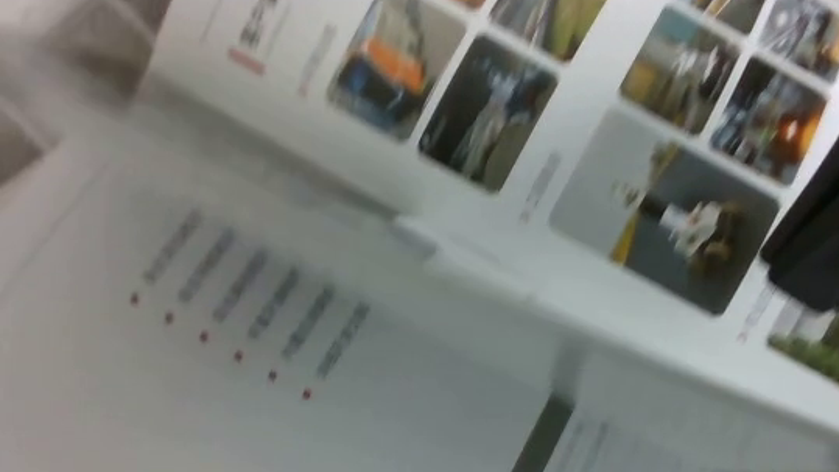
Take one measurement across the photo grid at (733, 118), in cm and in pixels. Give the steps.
Physical size ≈ 6.1 cm
Endpoints: (631, 65), (805, 156)
Size in the image = √((805 - 631)² + (156 - 65)²) = 196 px
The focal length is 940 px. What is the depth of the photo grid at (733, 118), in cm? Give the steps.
Depth = focal length × physical size / size in the image = 940 × 6.1 / 196 = 29.3 cm
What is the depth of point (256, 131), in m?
0.287
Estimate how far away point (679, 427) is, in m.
0.271
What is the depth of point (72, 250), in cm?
25.7
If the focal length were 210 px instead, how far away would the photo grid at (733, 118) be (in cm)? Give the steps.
Depth = focal length × physical size / size in the image = 210 × 6.1 / 196 = 6.5 cm
